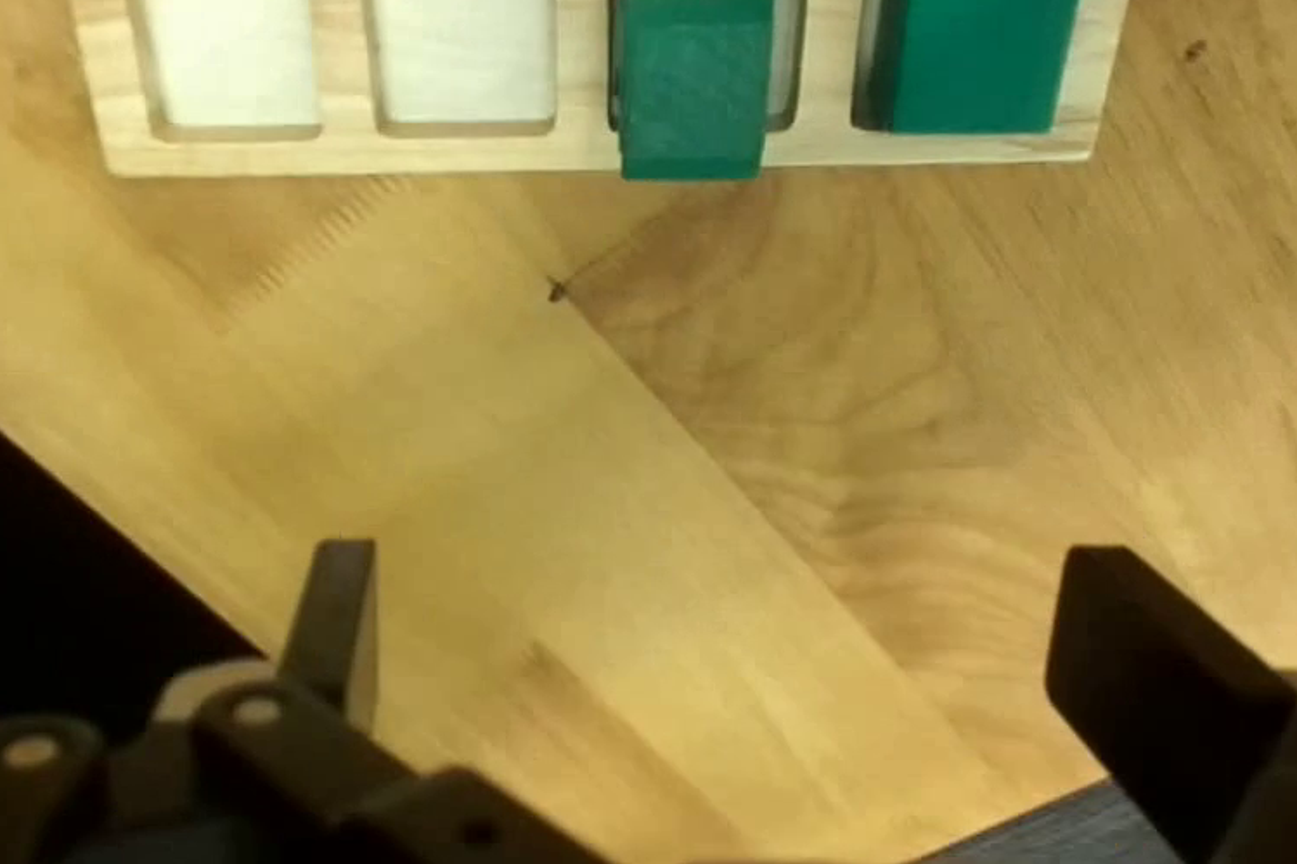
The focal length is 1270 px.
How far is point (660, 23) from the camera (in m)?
0.226
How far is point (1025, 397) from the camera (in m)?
0.316
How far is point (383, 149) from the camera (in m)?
0.280
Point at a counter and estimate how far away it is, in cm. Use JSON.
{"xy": [478, 430], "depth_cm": 33.4}
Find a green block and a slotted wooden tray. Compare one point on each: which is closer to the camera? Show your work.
Green block: pixel (696, 75), depth ~ 23.1 cm
Slotted wooden tray: pixel (345, 52), depth ~ 27.0 cm
Compare the depths: 23.1 < 27.0
Closer: green block
